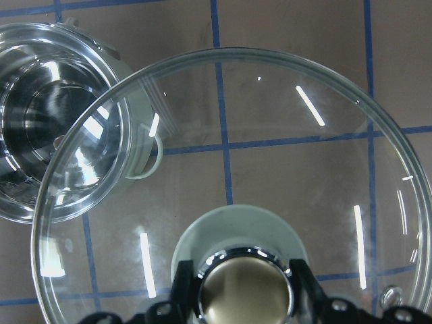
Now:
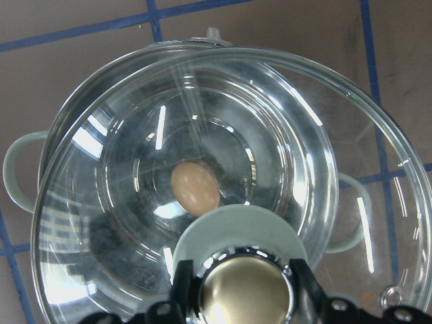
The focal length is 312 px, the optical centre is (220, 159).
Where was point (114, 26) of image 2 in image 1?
[29, 13]
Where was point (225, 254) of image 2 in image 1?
moved
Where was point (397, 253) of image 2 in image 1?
hidden
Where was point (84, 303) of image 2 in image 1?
out of view
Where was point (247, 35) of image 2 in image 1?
[125, 29]
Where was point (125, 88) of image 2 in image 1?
out of view
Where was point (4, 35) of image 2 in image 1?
out of view
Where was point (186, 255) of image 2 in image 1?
moved
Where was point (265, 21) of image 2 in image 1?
[139, 20]
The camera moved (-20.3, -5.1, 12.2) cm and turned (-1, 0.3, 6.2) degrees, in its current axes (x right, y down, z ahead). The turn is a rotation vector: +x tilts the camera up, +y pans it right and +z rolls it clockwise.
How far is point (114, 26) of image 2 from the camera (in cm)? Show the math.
Same point in image 1: (29, 13)
Lens distortion: small
With the camera's turn undone = (29, 13) rotated by (1, -0.3, -6.2) degrees = (10, 28)
Parallax in x = 10 - 114 = -104 px
Pixels from centre = 10 - 220 = -210 px
Depth = (focal length * move right - pixels from centre * move ahead) / parallax = (312 * (-20.3) - (-210) * 12.2) / (-104) = (-6333.6 - (-2562)) / (-104) = -3771.6 / (-104) = 36.3 cm
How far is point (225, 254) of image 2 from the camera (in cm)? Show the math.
Same point in image 1: it moved, so can't triangulate
Depth ~ 14.0 cm
